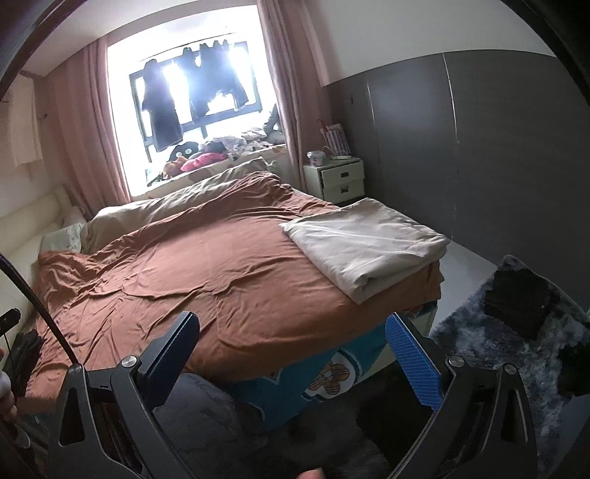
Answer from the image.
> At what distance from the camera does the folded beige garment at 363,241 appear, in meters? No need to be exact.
0.47 m
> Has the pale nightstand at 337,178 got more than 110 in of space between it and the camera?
nope
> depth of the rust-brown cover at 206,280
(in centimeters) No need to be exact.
52 cm
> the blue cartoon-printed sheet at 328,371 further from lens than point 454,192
nope
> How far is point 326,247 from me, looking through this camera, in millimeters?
479 mm
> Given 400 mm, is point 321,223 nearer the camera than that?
nope
